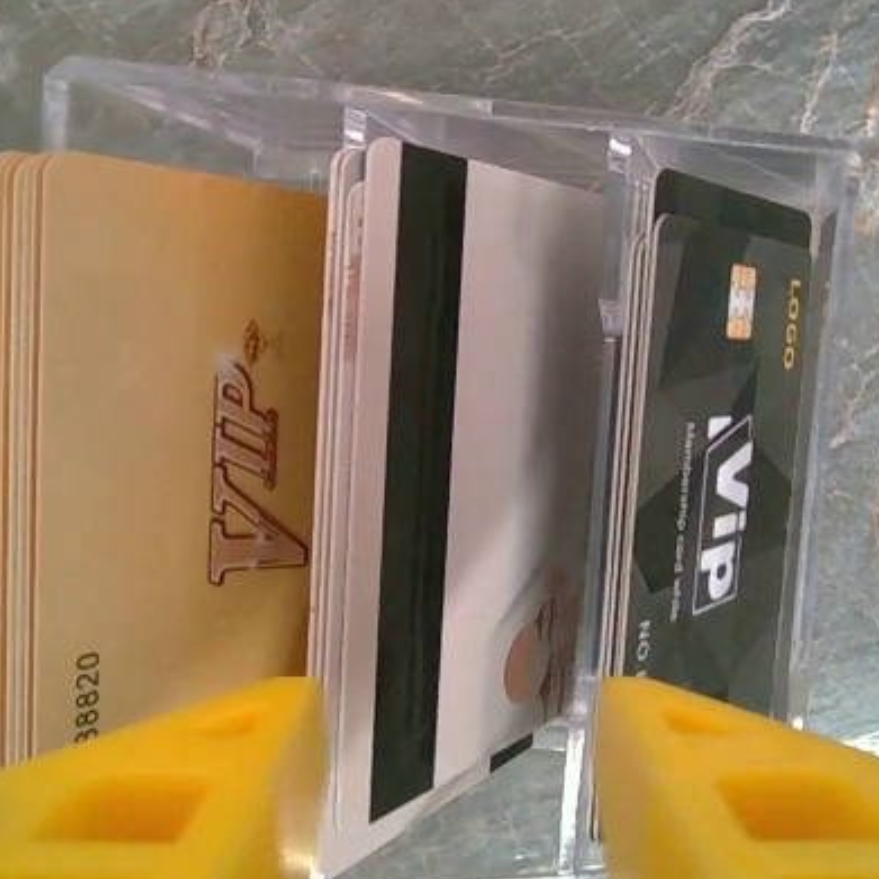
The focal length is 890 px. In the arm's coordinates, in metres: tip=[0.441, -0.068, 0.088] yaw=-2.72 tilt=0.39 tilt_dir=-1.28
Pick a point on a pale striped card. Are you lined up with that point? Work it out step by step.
Pale striped card: pixel (482, 412)
Going straight down, the gripper lands at: (451, 641)
Error right in the image ≈ 0.005 m
Error up in the image ≈ 0.030 m
Image right, in the arm's axes = (cos(yaw), sin(yaw)) = (cos(-2.72), sin(-2.72)) = (-0.912, -0.409)
Image up, in the arm's axes = (-sin(yaw), cos(yaw)) = (0.409, -0.912)
Move = error right × image right + error up × image up = 0.005 × (-0.912, -0.409) + 0.030 × (0.409, -0.912) = (0.008, -0.029) m
Goal = tip + move = (0.441, -0.068) + (0.008, -0.029) = (0.449, -0.097) m
Distance to move = √(0.008² + (-0.029)²) = 0.030 m
Lined up (within 0.02 m)? 0.030 ≥ 0.02, so no
